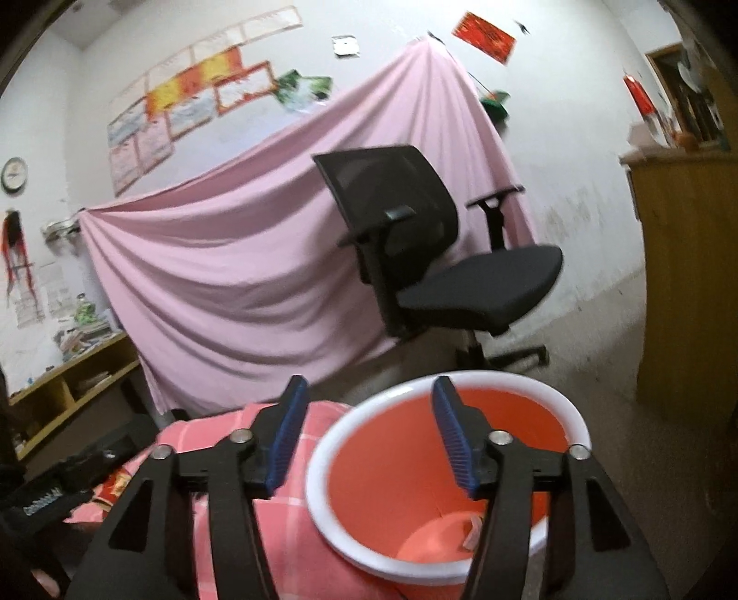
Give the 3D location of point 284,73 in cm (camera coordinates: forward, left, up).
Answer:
(88.1, 35.6, 102.4)

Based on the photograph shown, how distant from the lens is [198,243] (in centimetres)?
96.8

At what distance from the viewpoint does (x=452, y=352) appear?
3.946ft

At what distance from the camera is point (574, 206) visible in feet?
3.658

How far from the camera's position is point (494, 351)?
117.0 centimetres

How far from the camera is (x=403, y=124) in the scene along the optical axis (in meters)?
0.954

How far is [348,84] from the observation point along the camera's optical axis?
0.924 meters

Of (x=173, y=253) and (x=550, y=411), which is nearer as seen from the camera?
(x=550, y=411)

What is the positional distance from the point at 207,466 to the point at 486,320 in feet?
1.647

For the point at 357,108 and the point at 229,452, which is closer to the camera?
the point at 229,452

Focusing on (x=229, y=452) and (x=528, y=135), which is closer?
(x=229, y=452)

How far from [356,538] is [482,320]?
0.418 metres

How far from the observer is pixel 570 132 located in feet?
3.350

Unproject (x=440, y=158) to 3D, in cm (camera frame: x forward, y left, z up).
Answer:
(98.2, -29.5, 59.0)

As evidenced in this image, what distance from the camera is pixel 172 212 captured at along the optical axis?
2.977ft

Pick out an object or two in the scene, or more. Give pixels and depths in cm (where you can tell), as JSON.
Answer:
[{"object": "orange bin", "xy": [561, 406], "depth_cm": 23.2}, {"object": "black chair", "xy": [461, 277]}]

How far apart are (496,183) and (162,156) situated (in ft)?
4.885

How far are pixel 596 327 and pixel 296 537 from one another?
1.441 meters
